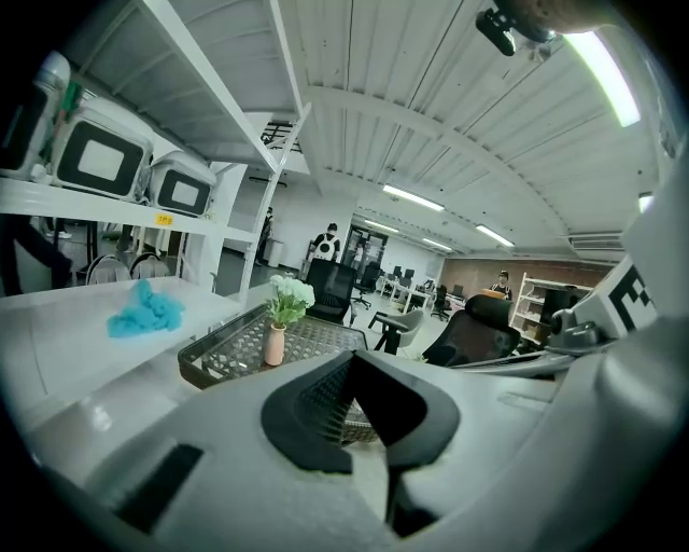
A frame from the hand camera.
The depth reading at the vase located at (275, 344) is 0.44 metres.
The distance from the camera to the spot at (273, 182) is 0.83 metres.
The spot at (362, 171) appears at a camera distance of 3.04 metres.
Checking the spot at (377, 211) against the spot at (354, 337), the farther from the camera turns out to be the spot at (377, 211).
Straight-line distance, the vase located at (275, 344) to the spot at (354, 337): 0.48 metres.
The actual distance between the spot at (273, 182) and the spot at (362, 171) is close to 2.81 metres.
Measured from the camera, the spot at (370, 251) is 4.50 metres away.
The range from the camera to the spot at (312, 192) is 4.23 metres.
